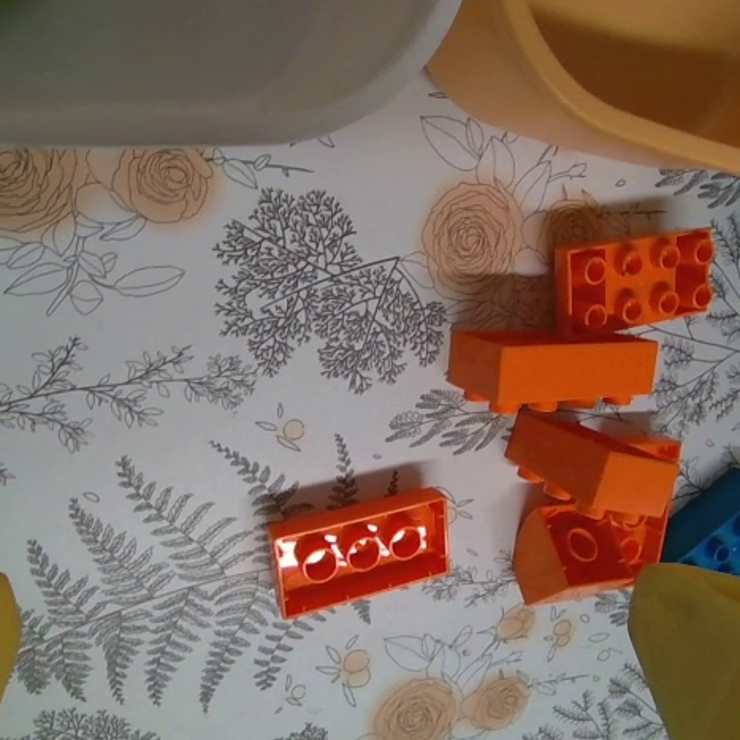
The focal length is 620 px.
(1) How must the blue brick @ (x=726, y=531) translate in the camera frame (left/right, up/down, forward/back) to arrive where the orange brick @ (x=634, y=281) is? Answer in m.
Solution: 0.063 metres to the left, then 0.101 metres up, then 0.044 metres back
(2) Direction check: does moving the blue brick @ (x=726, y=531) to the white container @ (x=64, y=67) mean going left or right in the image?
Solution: left
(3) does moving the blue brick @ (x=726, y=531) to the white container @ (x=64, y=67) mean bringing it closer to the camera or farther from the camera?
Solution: closer
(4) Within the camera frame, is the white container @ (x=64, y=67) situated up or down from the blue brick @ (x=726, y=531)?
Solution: up
